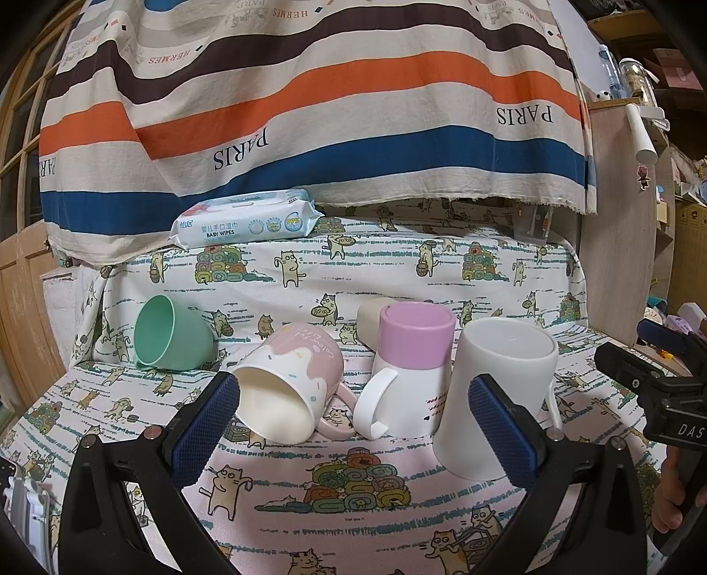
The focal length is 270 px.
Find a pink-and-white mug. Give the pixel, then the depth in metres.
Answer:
[413,376], 0.201 metres

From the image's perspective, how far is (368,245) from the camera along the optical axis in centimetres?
37.2

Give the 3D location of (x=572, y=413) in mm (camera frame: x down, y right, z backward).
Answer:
(128, 239, -201)

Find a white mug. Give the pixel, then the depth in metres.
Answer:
[515, 373], 0.134 metres

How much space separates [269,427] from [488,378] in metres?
0.194

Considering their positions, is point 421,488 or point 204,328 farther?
point 204,328

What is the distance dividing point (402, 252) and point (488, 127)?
0.258 m

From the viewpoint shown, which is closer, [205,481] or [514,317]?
[205,481]

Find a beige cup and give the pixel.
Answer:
(369,312)

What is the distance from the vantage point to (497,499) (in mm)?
136

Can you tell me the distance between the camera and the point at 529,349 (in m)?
0.144

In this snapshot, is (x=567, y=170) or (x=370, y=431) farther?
(x=567, y=170)

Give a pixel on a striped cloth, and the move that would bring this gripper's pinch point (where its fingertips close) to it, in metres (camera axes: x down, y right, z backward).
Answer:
(309,111), offset (-0.320, -0.065, -0.217)

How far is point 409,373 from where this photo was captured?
20.1 centimetres

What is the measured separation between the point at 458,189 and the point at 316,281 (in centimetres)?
24.2

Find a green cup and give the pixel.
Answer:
(170, 334)

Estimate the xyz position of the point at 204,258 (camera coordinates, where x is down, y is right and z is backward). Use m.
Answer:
(-0.051, -0.200, -0.329)

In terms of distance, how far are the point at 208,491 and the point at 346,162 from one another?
1.439 feet

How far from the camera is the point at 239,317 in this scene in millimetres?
359

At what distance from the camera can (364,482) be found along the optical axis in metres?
0.168

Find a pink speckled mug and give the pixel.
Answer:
(290, 389)

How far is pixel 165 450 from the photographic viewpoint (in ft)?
0.180

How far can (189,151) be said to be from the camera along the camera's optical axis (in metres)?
0.333
